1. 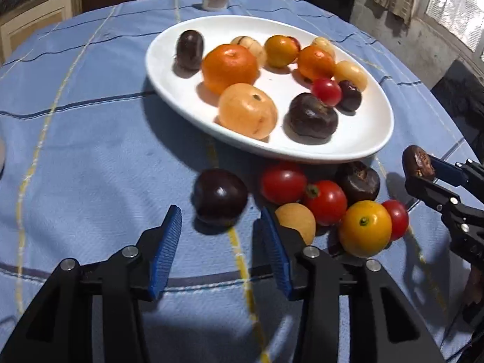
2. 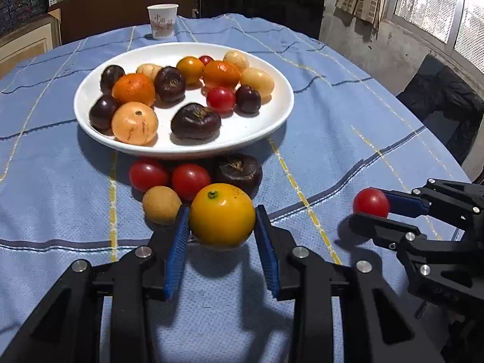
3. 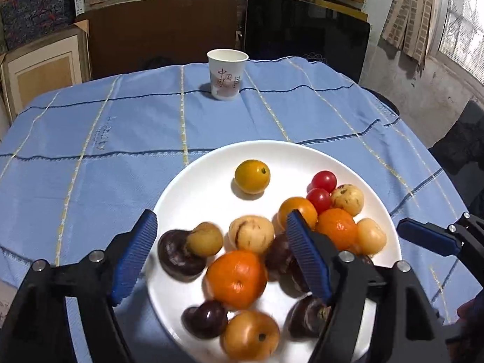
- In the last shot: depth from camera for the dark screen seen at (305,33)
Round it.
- 108 cm
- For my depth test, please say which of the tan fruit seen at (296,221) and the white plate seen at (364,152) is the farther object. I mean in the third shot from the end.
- the white plate
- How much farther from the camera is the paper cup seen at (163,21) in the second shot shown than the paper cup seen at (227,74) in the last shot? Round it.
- 5 cm
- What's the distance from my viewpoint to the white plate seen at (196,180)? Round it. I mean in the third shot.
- 22 cm
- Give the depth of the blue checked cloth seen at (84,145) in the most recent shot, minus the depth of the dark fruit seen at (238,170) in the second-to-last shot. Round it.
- 12 cm
